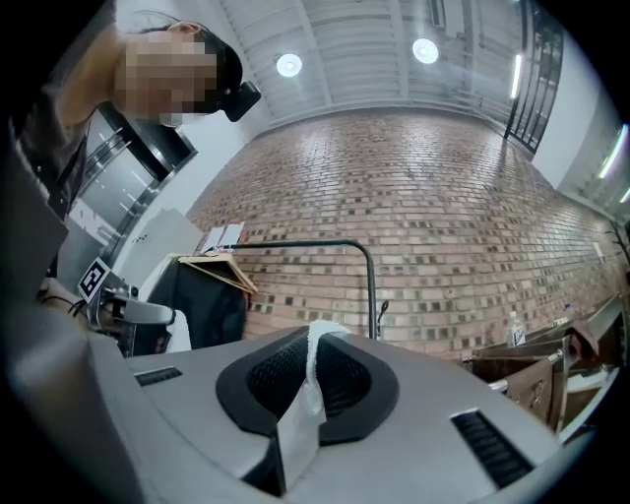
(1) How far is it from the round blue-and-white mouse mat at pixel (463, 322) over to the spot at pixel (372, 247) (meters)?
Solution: round blue-and-white mouse mat not visible
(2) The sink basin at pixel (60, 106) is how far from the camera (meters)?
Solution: not in view
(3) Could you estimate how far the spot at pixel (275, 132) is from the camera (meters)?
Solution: 2.84 m
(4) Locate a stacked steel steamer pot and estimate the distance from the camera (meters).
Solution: not in view
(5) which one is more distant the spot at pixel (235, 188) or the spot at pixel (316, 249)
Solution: the spot at pixel (235, 188)
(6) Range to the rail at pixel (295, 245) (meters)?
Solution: 0.70 m
